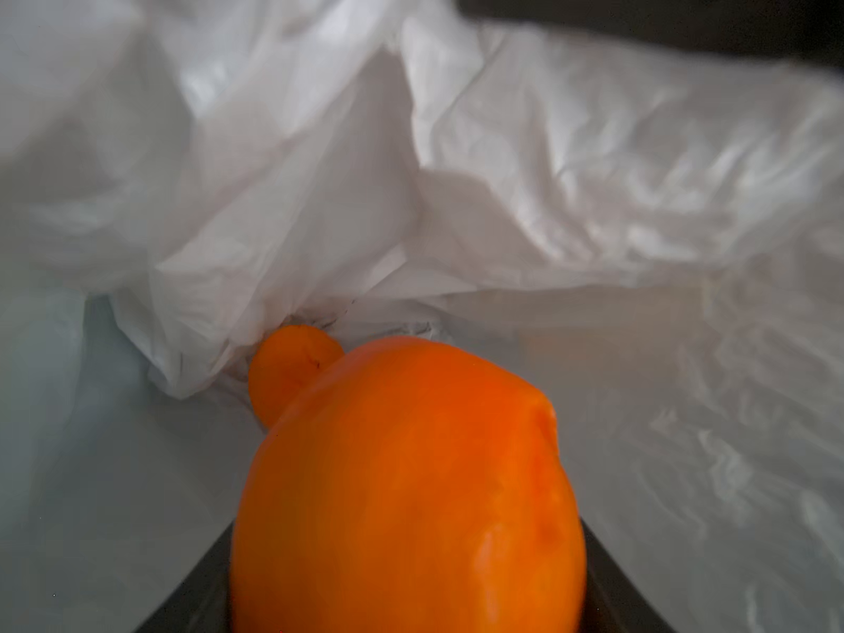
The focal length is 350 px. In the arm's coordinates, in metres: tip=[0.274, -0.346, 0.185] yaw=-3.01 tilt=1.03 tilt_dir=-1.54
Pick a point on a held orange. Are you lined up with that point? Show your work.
Held orange: pixel (402, 481)
Going straight down, the gripper lands at: (403, 510)
Offset right in the picture ≈ -0.007 m
Offset up in the picture ≈ 0.002 m
Picture right, in the arm's axes = (cos(yaw), sin(yaw)) = (cos(-3.01), sin(-3.01)) = (-0.991, -0.131)
Picture up, in the arm's axes = (-sin(yaw), cos(yaw)) = (0.131, -0.991)
Move = offset right × picture right + offset up × picture up = -0.007 × (-0.991, -0.131) + 0.002 × (0.131, -0.991) = (0.007, -0.001) m
New position = tip + move = (0.274, -0.346) + (0.007, -0.001) = (0.281, -0.347) m
Distance to move = √(0.007² + (-0.001)²) = 0.007 m
Lined up (within 0.02 m)? 0.007 < 0.02, so yes
